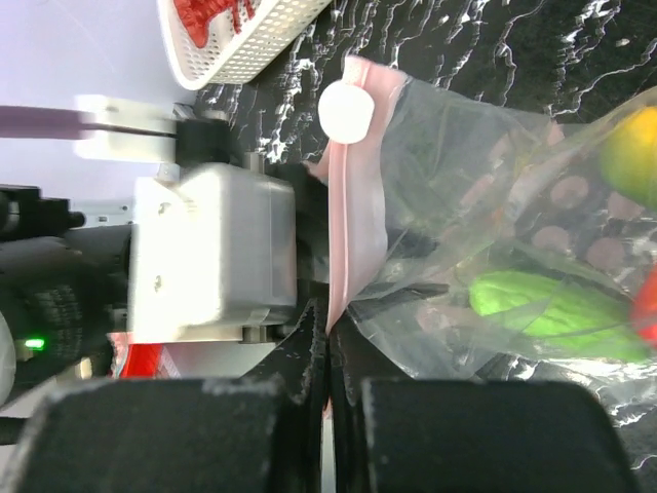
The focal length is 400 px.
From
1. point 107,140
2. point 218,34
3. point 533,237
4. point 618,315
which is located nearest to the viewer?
point 107,140

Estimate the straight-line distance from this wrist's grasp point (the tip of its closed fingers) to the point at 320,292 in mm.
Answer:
13

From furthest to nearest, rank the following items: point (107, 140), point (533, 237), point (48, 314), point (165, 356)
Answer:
point (165, 356), point (533, 237), point (48, 314), point (107, 140)

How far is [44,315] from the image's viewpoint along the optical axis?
140 millimetres

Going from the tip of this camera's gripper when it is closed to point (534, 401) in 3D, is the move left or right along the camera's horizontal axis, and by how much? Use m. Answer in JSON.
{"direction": "right", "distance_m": 0.018}

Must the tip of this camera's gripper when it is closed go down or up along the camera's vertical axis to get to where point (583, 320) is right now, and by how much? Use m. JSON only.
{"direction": "down", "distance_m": 0.035}

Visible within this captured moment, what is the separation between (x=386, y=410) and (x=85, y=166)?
0.858m

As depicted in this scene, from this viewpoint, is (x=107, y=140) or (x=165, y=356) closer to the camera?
(x=107, y=140)

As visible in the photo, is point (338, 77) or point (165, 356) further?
point (165, 356)

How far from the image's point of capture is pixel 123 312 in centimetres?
17.7

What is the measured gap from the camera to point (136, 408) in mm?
33

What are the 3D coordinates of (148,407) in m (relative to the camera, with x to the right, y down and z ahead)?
(-0.015, 0.013, 0.033)

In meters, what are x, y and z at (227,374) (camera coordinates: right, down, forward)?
(-0.182, 0.213, 0.693)

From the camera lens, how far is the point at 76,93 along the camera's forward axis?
65.2cm

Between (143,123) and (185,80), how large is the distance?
0.519 metres

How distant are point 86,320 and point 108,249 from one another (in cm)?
4.5

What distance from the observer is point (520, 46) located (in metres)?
0.335

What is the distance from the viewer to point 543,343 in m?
0.329

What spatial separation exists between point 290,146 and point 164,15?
0.918ft

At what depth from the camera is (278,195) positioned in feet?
0.374

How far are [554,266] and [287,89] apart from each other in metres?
0.397

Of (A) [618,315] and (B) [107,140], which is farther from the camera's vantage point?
(A) [618,315]

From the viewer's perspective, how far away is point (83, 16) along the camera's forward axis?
0.591 m

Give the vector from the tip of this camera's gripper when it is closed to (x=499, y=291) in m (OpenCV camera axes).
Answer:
(0.142, 0.015, 0.188)

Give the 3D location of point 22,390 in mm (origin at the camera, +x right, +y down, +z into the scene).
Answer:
(-104, 47, 133)

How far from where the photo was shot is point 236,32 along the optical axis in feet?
1.853

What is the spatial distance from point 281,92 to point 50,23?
35.6 cm
